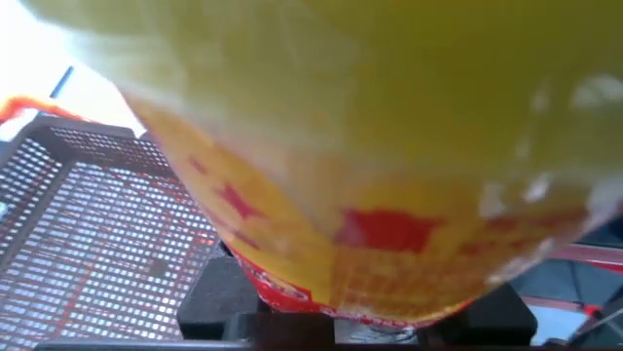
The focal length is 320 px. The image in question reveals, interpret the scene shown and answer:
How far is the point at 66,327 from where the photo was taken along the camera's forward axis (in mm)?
413

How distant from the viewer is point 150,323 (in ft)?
1.359

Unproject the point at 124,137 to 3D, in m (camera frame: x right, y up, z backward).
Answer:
(-0.267, 0.060, -0.455)

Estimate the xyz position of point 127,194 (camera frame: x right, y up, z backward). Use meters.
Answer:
(-0.276, -0.023, -0.479)

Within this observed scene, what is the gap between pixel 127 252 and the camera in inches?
17.75

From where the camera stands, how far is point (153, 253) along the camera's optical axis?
450mm

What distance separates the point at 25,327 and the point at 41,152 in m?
0.251

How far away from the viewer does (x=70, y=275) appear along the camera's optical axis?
0.440 m

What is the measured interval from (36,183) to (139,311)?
262 millimetres

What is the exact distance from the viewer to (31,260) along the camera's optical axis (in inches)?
17.70

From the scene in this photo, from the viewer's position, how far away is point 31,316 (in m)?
0.421

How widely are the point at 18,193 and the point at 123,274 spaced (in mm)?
207

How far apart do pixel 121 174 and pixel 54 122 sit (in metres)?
0.120

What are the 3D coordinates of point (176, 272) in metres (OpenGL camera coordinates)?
(-0.185, -0.129, -0.440)

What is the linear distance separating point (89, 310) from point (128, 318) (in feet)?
0.187

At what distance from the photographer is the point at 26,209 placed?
1.550 feet

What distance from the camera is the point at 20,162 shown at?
47.4cm

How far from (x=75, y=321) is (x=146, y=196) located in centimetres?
18.4
